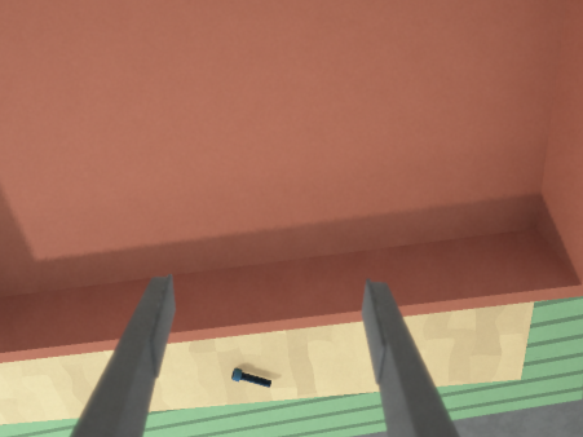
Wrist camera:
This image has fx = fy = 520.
the bolt at (250, 378) left-right offset from the fingertips (cm):
1.1 to the left
the tray at (233, 107) offset left or right of the fingertips (cm):
1.7 to the left
remaining stroke from fingertips to the tray at (233, 107) (cm):
12.7
wrist-cam vertical offset from the gripper axis to the bolt at (250, 378) (cm):
17.6 down
jaw tips to the bolt at (250, 378) forward along the approach axis (cm):
12.9
